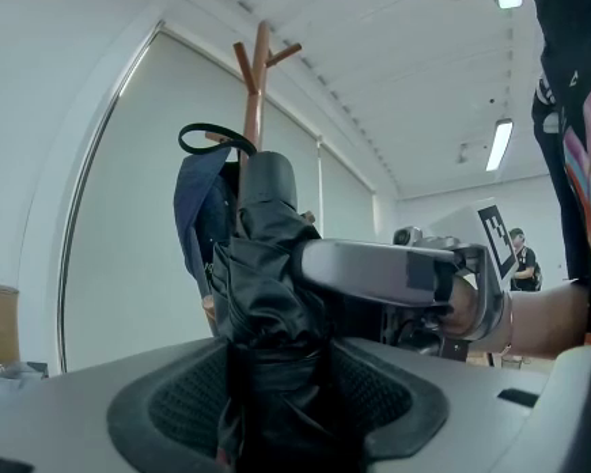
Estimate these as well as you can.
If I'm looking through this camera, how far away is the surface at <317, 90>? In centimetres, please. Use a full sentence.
The range from the camera to the surface at <317, 90> is 178.3 centimetres.

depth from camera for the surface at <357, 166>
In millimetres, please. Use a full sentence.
The distance between the lens and the surface at <357, 166> is 2883 millimetres.

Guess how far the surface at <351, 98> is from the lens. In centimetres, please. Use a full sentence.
Measured from the camera, the surface at <351, 98> is 205.2 centimetres away.

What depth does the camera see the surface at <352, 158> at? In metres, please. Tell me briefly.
The depth of the surface at <352, 158> is 2.713 metres.

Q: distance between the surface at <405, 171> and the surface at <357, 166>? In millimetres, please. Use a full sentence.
The direct distance between the surface at <405, 171> and the surface at <357, 166> works out to 1381 millimetres.

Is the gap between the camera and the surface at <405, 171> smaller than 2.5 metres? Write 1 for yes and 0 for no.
0

